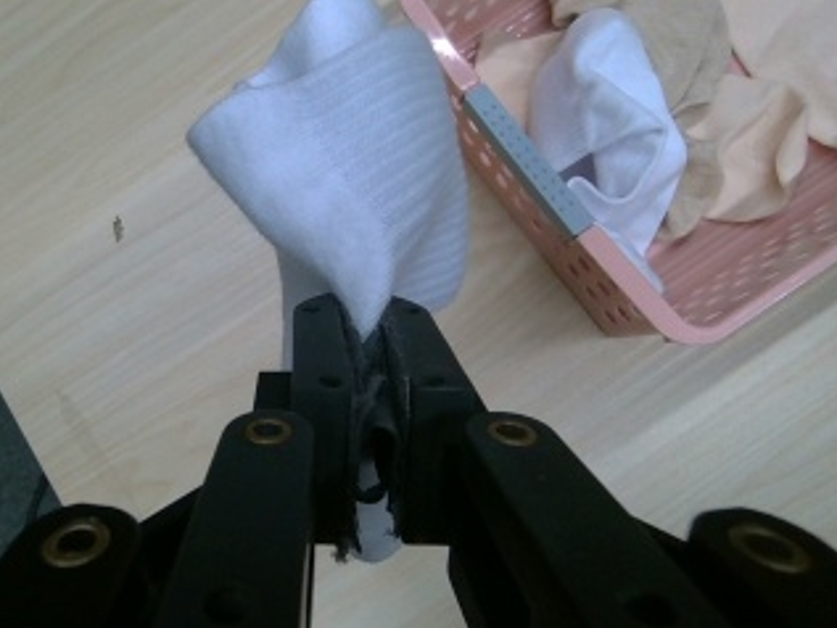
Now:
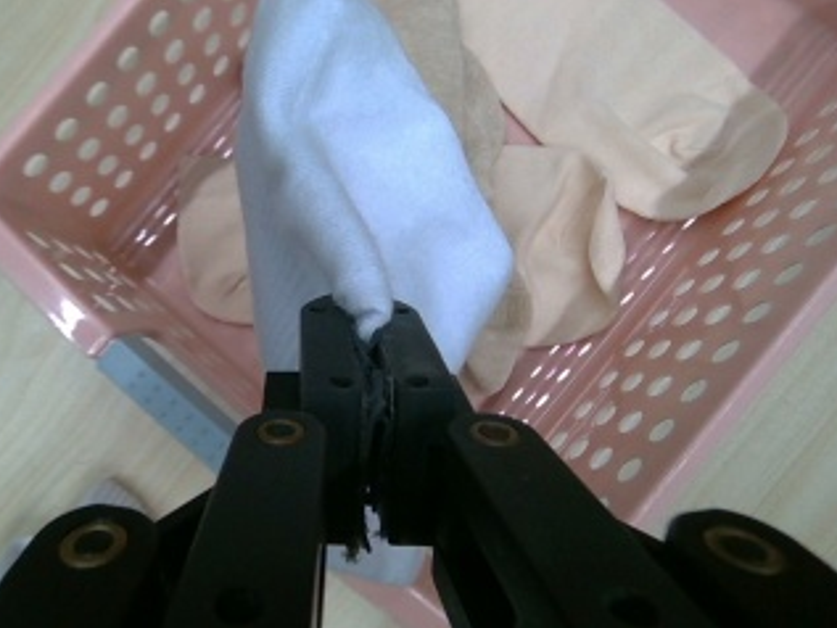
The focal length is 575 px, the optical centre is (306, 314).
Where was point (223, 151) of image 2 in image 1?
[514, 33]
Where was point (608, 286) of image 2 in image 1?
[786, 181]
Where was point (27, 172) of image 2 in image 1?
out of view
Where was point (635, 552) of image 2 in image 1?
on the gripper
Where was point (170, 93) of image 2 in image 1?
out of view
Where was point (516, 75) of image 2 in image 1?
[746, 27]
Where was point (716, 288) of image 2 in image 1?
out of view
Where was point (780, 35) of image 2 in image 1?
out of view
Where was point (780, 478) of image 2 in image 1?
out of view
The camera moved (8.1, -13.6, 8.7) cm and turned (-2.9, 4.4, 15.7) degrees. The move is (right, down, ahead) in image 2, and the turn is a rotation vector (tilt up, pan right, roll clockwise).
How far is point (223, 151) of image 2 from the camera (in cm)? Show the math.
In image 1: (514, 33)
Lens distortion: small
Corrected for the turn = (514, 33) rotated by (2.9, -4.4, -15.7) degrees = (383, -39)
Shift in y = -39 - 151 = -190 px
Pixels from centre = -39 - 314 = -353 px
Depth = (focal length · move down - pixels from centre · move ahead) / shift = (575 · (-13.6) - (-353) · 8.7) / (-190) = (-7820 - (-3071.1)) / (-190) = -4748.9 / (-190) = 25.0 cm
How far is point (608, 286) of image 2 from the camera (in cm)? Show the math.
In image 1: (786, 181)
Lens distortion: small
Corrected for the turn = (786, 181) rotated by (2.9, -4.4, -15.7) degrees = (669, 43)
Shift in y = 43 - 286 = -243 px
Pixels from centre = 43 - 314 = -271 px
Depth = (focal length · move down - pixels from centre · move ahead) / shift = (575 · (-13.6) - (-271) · 8.7) / (-243) = (-7820 - (-2357.7)) / (-243) = -5462.3 / (-243) = 22.5 cm
